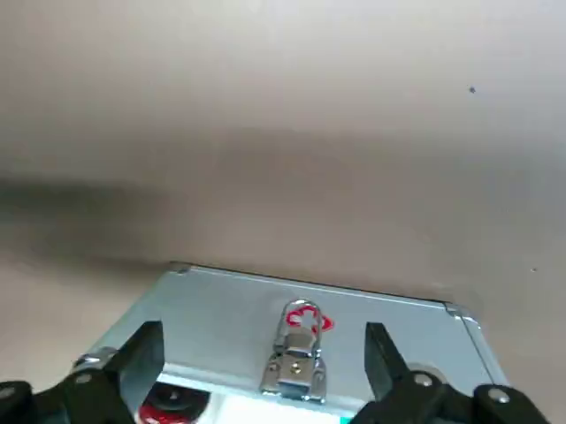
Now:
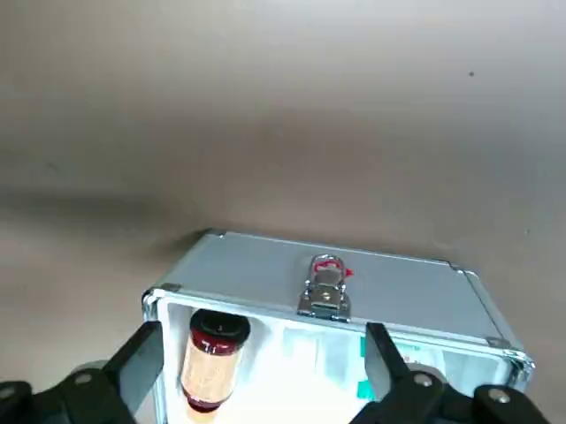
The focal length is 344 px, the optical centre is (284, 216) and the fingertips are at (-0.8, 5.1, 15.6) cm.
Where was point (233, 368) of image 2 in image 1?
out of view
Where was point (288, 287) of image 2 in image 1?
[253, 346]
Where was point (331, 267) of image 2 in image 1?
[307, 317]
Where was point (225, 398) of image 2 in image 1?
out of view
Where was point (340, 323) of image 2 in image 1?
[312, 405]
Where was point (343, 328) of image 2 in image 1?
[317, 411]
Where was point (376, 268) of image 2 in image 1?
[360, 315]
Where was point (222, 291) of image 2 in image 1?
[175, 356]
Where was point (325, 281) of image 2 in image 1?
[296, 344]
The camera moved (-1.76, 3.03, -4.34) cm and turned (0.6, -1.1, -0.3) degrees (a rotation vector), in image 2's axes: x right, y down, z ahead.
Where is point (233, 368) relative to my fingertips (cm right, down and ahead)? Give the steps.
Match in image 1: out of view, so can't triangulate
Estimated depth ≈ 25.4 cm
Right of the camera = (x - centre x) × depth / focal length = (233 - 284) × 25.4 / 344 = -3.8 cm
Down from the camera = (y - centre y) × depth / focal length = (368 - 216) × 25.4 / 344 = 11.2 cm
Offset = (right, down, depth) - fingertips = (-3.8, 11.2, 25.4) - (-0.8, 5.1, 15.6) = (-3.0, 6.1, 9.8) cm
Between the fingers? no
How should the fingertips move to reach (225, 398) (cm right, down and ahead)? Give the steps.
Match in image 1: out of view, so can't triangulate
Estimated depth ≈ 26.4 cm
Right of the camera ≈ -4.6 cm
Down from the camera ≈ 14.1 cm
Offset = (right, down, depth) - fingertips = (-4.6, 14.1, 26.4) - (-0.8, 5.1, 15.6) = (-3.8, 9.0, 10.8) cm
Between the fingers? no
